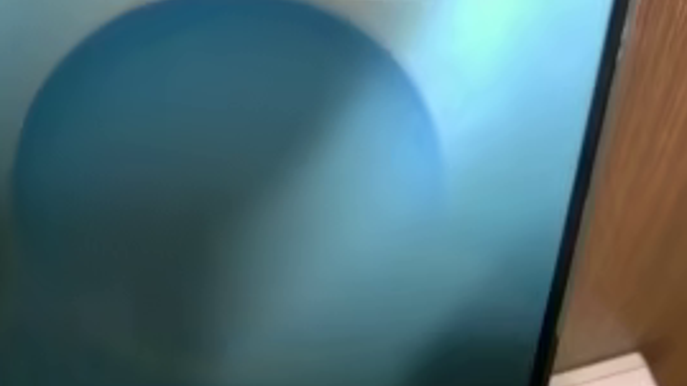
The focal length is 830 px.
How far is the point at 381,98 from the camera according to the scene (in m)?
0.074

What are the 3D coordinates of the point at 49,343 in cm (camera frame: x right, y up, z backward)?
(-3.0, -1.5, -8.3)

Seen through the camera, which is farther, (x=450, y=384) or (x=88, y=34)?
(x=450, y=384)

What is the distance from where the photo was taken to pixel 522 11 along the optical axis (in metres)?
0.072

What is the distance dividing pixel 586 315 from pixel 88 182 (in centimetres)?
42.1

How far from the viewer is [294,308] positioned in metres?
0.084

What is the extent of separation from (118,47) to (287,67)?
15 mm

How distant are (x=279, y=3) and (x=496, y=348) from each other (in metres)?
0.042

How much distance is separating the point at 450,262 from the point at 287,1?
0.031 metres

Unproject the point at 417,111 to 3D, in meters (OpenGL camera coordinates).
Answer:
(0.006, 0.007, -0.075)

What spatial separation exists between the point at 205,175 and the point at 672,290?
0.432 meters

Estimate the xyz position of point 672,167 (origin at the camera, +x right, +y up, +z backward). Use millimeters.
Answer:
(126, 11, -340)

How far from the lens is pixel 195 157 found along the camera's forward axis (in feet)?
0.247

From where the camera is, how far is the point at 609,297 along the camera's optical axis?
44.9cm

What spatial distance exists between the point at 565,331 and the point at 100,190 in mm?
431

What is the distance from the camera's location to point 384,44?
7.2 centimetres

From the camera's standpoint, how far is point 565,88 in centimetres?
7.6

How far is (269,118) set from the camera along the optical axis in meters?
0.074

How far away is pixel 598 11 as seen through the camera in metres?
0.073
